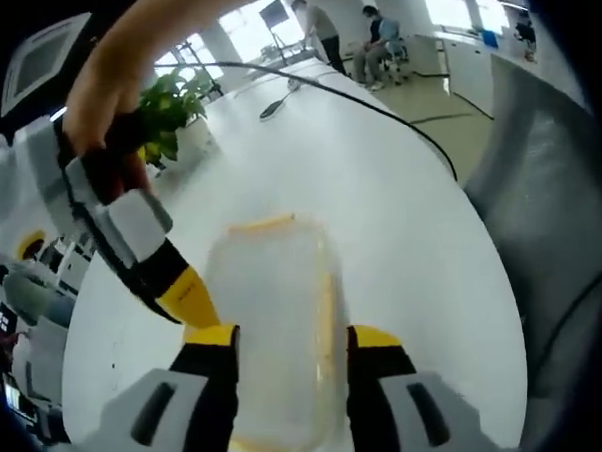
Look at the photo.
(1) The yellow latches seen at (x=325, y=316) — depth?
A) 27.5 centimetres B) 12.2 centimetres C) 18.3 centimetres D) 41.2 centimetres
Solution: C)
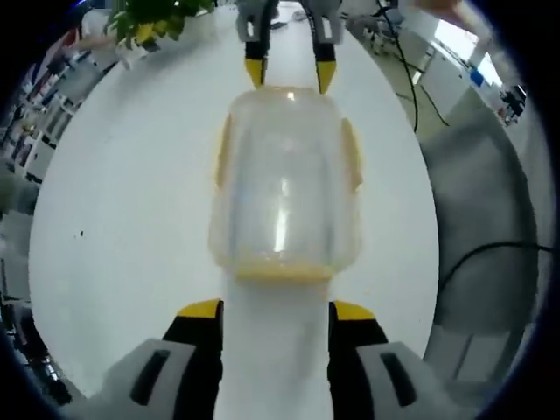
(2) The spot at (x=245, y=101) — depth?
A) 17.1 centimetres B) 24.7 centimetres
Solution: B)
